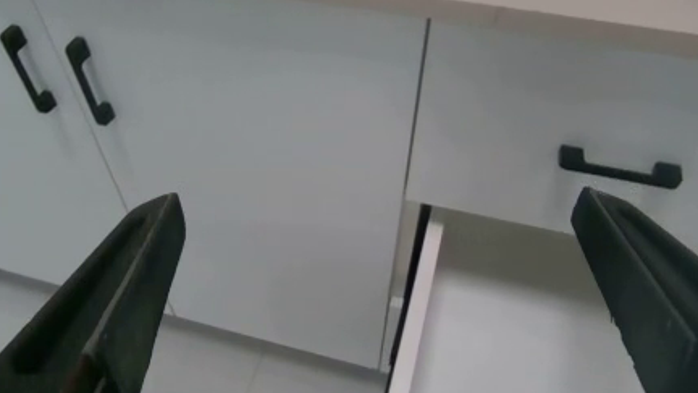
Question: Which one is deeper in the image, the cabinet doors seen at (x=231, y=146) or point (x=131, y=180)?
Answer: point (x=131, y=180)

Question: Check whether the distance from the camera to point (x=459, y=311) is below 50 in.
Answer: Yep

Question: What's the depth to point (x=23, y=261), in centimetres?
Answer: 97.4

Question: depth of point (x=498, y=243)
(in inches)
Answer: 31.4

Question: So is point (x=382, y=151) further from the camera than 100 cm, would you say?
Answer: Nope

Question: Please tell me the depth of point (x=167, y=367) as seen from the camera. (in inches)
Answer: 40.6

